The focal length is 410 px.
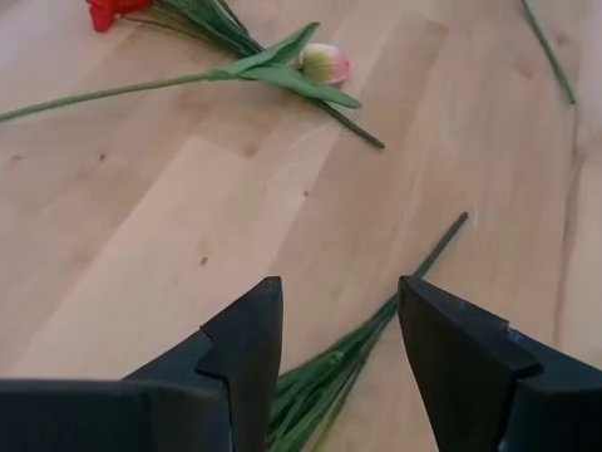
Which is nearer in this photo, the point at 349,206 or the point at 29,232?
the point at 29,232

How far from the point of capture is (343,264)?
0.872 feet

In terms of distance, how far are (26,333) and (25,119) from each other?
0.488ft

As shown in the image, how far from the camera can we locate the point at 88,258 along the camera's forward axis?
0.239 metres

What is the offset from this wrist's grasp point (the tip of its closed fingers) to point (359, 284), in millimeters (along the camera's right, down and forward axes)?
(27, 17, 152)

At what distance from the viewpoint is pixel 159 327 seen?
228mm

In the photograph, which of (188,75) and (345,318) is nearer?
(345,318)

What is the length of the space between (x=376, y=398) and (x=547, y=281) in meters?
0.156

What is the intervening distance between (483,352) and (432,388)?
25 millimetres

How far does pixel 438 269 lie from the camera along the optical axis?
0.277 metres

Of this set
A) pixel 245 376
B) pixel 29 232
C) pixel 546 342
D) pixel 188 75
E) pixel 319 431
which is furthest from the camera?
pixel 188 75

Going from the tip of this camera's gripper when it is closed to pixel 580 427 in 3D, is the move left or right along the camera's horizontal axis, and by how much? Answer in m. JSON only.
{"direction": "right", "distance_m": 0.021}

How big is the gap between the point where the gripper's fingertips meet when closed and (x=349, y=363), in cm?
13.7

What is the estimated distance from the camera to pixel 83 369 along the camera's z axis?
0.211 meters

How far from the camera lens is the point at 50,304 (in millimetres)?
223

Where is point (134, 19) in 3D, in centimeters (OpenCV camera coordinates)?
(-13.8, -17.1, 33.7)

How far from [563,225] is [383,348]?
186 mm

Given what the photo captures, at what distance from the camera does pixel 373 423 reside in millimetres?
223

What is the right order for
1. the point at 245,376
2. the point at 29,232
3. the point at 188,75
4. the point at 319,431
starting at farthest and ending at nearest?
the point at 188,75 > the point at 29,232 > the point at 319,431 > the point at 245,376

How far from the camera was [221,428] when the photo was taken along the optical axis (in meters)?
0.055

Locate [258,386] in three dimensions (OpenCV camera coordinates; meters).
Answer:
(-0.008, 0.030, 0.076)

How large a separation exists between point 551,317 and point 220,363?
283 mm

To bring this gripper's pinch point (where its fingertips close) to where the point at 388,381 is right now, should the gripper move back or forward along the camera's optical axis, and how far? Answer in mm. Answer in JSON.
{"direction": "forward", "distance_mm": 126}

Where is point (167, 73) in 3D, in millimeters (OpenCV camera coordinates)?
(-104, -118, 316)

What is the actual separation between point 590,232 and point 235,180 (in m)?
0.277

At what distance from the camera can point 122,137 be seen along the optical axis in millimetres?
282

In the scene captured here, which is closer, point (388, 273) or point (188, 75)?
point (388, 273)
